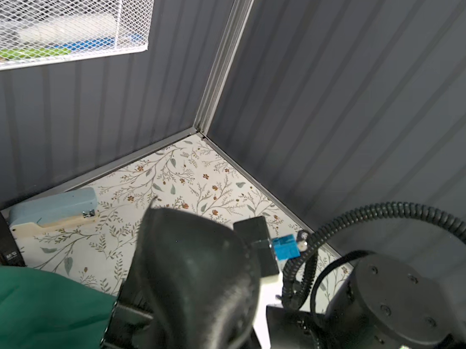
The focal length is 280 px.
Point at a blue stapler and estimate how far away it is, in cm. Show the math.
Position in the image: (65, 209)
Opposite edges: (49, 196), (57, 230)
Apparent size = sqrt((57 - 49)**2 + (230 - 196)**2) = 35 px
True size ~ 6.6 cm
Depth = focal length * true size / apparent size = 280 * 6.6 / 35 = 52.8 cm
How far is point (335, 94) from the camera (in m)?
0.65
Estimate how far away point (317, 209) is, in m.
0.77
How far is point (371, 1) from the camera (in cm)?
55.5
